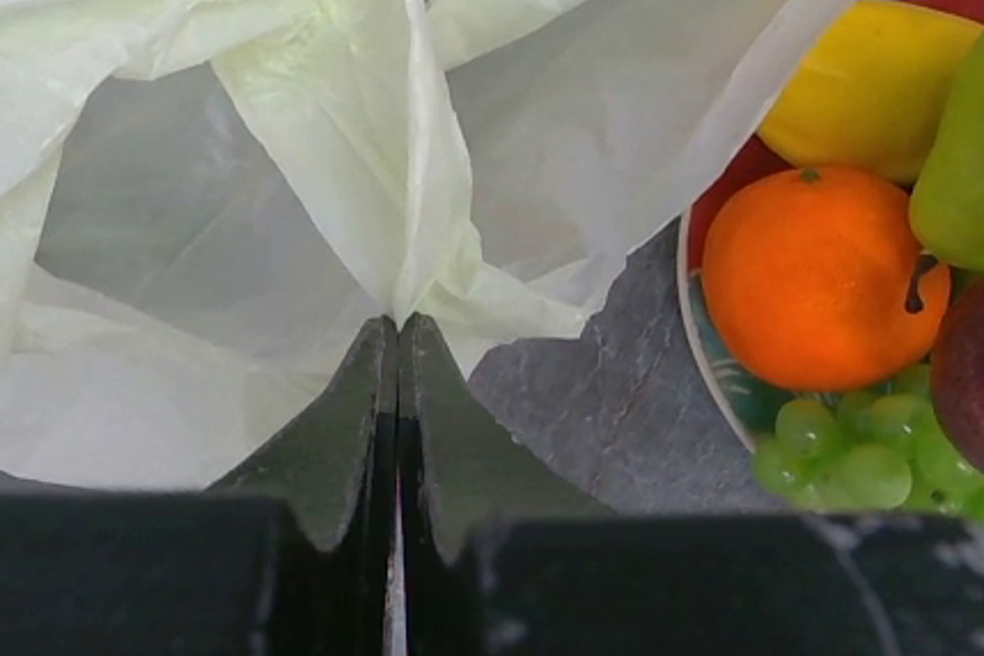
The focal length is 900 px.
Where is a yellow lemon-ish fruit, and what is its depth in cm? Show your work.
Location: (870, 86)
Endpoints: (833, 163), (905, 2)
Size in pixels = √((905 - 833)² + (163 - 2)²) = 176 px
Physical size ≈ 6.1 cm
Distance from the camera = focal length × physical size / size in pixels = 900 × 6.1 / 176 = 31.2 cm
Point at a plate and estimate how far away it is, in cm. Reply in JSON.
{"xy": [689, 303], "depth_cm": 32.8}
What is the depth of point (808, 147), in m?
0.306
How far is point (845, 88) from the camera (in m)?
0.293
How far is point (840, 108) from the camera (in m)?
0.295
